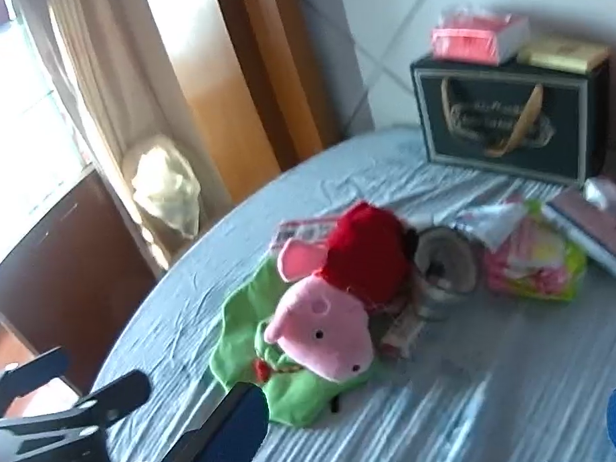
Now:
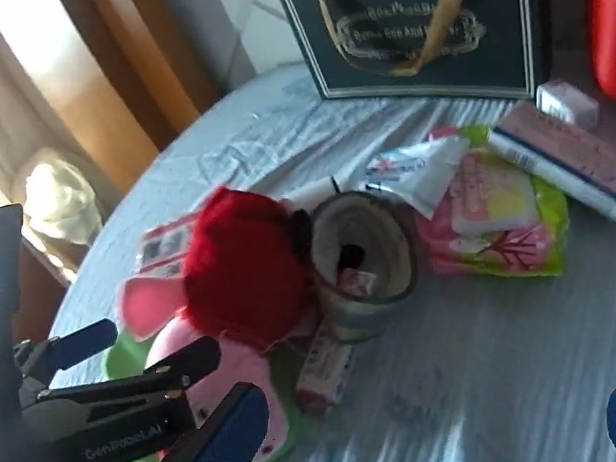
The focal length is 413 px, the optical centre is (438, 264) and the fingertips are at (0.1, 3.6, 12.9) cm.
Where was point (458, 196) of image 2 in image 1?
[515, 241]
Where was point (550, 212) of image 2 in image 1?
[573, 262]
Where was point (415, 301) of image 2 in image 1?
[473, 302]
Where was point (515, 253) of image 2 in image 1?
[544, 283]
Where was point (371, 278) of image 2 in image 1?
[447, 283]
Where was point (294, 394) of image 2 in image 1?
[378, 346]
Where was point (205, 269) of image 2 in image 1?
[344, 247]
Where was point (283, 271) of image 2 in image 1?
[395, 262]
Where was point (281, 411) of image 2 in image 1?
[371, 349]
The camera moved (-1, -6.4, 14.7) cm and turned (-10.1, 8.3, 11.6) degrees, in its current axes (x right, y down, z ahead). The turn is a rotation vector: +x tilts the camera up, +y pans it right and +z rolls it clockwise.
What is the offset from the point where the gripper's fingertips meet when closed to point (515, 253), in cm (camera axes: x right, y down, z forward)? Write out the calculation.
In image 1: (544, 283)
Lens distortion: small
Corrected for the turn = (544, 283) rotated by (10.1, -8.3, -11.6) degrees = (477, 195)
Parallax in y = 195 - 253 = -58 px
Pixels from centre = 195 - 264 = -69 px
Depth = (focal length × move down - pixels from centre × move ahead) / parallax = (413 × (-6.4) - (-69) × 14.7) / (-58) = (-2643.2 - (-1014.3)) / (-58) = -1628.9 / (-58) = 28.1 cm
Right of the camera = (x - centre x) × depth / focal length = (515 - 438) × 28.1 / 413 = 5.2 cm
Down from the camera = (y - centre y) × depth / focal length = (253 - 264) × 28.1 / 413 = -0.7 cm
Offset = (right, down, depth) - fingertips = (5.2, -0.7, 28.1) - (0.1, 3.6, 12.9) = (5.1, -4.3, 15.2) cm
Between the fingers? no
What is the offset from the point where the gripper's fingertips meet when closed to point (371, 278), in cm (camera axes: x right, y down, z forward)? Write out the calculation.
In image 1: (447, 283)
Lens distortion: small
Corrected for the turn = (447, 283) rotated by (10.1, -8.3, -11.6) degrees = (383, 214)
Parallax in y = 214 - 278 = -64 px
Pixels from centre = 214 - 264 = -50 px
Depth = (focal length × move down - pixels from centre × move ahead) / parallax = (413 × (-6.4) - (-50) × 14.7) / (-64) = (-2643.2 - (-735)) / (-64) = -1908.2 / (-64) = 29.8 cm
Right of the camera = (x - centre x) × depth / focal length = (371 - 438) × 29.8 / 413 = -4.8 cm
Down from the camera = (y - centre y) × depth / focal length = (278 - 264) × 29.8 / 413 = 1.0 cm
Offset = (right, down, depth) - fingertips = (-4.8, 1.0, 29.8) - (0.1, 3.6, 12.9) = (-4.9, -2.6, 16.9) cm
Between the fingers? no
